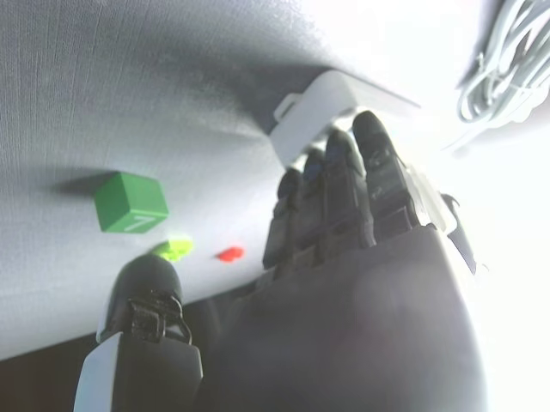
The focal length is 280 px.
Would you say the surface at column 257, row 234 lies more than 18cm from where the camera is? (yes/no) yes
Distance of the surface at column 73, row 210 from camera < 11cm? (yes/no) no
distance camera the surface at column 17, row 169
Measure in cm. approx. 13.8cm
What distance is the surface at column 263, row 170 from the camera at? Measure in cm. approx. 24.9cm
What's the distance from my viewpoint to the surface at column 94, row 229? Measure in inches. approx. 8.7in
